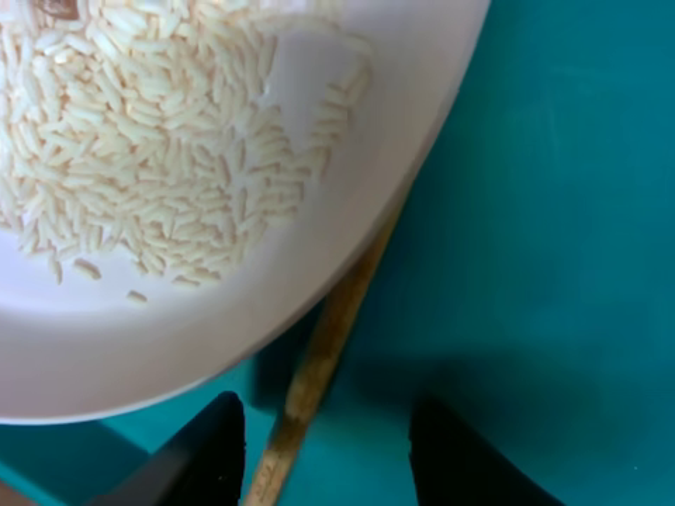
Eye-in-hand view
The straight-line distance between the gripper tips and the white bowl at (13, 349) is 69mm.
